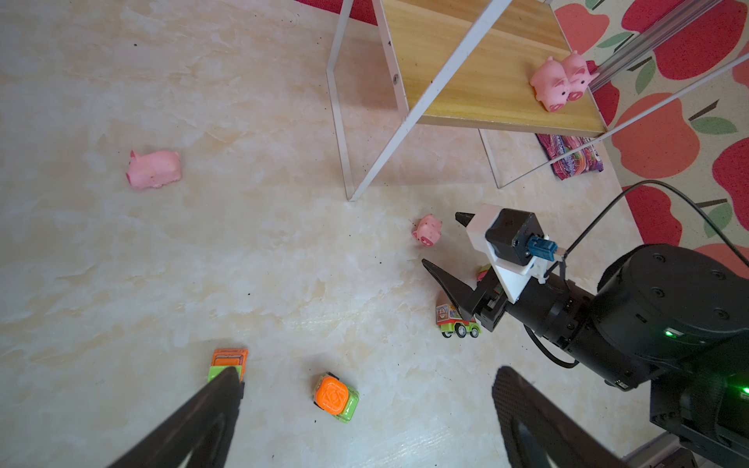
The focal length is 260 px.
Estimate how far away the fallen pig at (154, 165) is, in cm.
24.6
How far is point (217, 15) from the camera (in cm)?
36.4
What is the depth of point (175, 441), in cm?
6.3
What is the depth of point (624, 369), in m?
0.21
